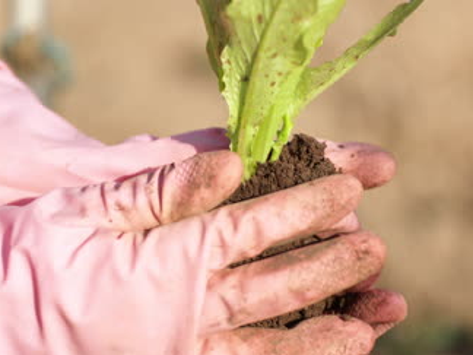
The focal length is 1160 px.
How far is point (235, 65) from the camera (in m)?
0.447
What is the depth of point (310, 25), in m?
0.426
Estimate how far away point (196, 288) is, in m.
0.433
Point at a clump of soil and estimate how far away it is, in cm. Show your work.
Pixel: (281, 178)
Edge pixels: (292, 138), (295, 325)
Size in pixels = sqrt((295 - 292)**2 + (325 - 138)**2) = 187 px
Physical size ~ 7.5 cm
Depth = focal length * physical size / size in pixels = 1160 * 7.5 / 187 = 46.5 cm
